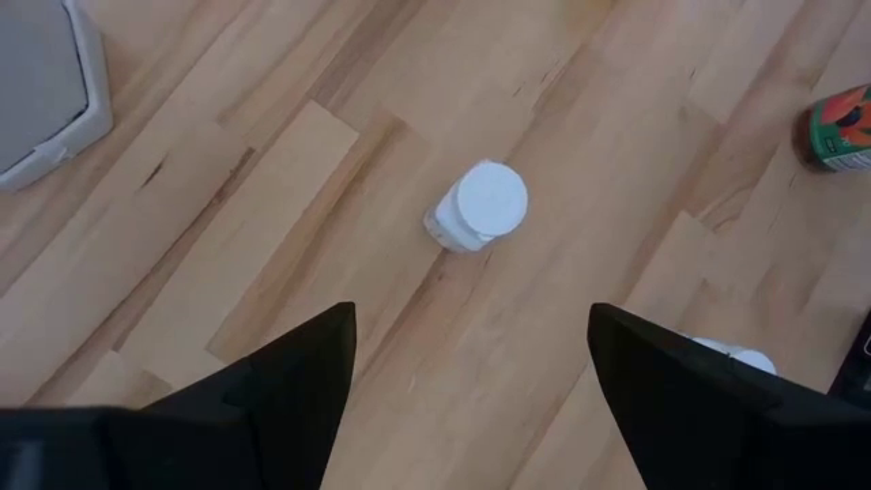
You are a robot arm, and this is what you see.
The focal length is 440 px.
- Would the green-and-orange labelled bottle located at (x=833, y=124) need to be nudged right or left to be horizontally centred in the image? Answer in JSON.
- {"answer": "left"}
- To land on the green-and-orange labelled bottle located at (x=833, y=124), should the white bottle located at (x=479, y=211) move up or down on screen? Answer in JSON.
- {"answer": "up"}
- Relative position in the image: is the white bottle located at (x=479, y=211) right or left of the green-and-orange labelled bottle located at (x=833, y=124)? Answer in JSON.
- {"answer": "left"}
